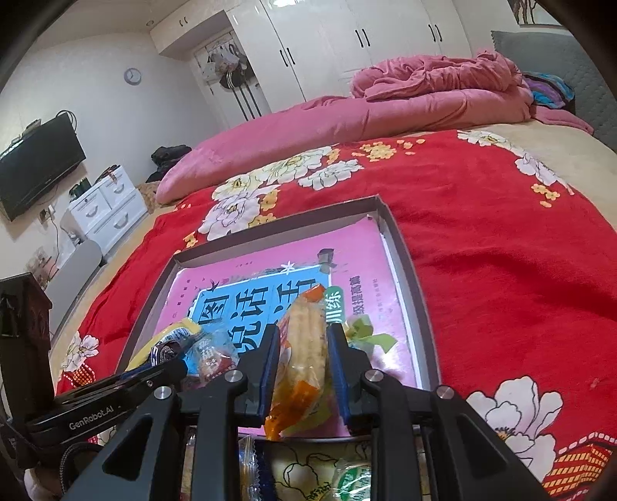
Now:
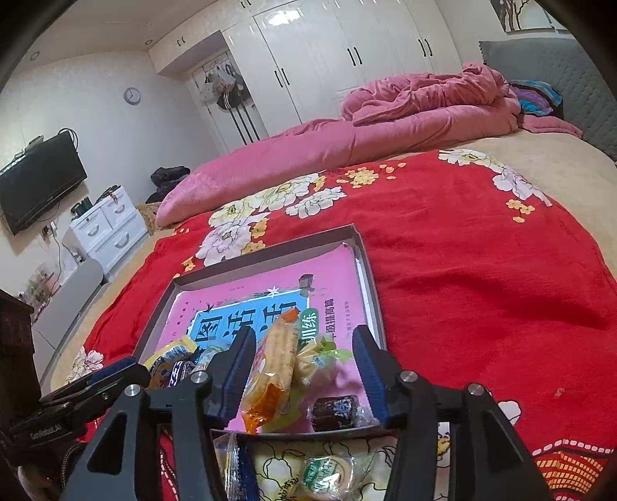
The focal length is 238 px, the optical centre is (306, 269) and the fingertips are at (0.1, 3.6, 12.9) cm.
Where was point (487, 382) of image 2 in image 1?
[531, 370]
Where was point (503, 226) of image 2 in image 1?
[532, 208]
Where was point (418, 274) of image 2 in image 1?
[453, 252]
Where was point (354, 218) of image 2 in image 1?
[376, 191]
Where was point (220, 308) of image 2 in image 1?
[227, 286]
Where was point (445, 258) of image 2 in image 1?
[479, 235]
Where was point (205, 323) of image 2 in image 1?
[209, 303]
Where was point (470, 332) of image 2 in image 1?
[510, 315]
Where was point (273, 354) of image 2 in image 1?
[299, 342]
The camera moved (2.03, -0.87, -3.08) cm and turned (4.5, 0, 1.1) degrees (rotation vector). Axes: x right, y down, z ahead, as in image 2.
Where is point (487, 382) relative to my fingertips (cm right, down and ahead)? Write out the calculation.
Match in image 1: (531, 370)
Lens distortion: too large to triangulate
Estimated depth: about 11.4 cm
Right of the camera: about 12.6 cm
Down from the camera: about 7.8 cm
Offset = (right, down, depth) - fingertips = (12.6, 7.8, 11.4) - (0.1, 3.6, 12.9) = (12.5, 4.2, -1.5) cm
Between the fingers? no
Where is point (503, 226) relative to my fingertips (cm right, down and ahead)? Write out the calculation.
Match in image 1: (532, 208)
Lens distortion: too large to triangulate
Estimated depth: about 20.0 cm
Right of the camera: about 22.9 cm
Down from the camera: about -5.1 cm
Offset = (right, down, depth) - fingertips = (22.9, -5.1, 20.0) - (0.1, 3.6, 12.9) = (22.8, -8.7, 7.1) cm
Between the fingers? no
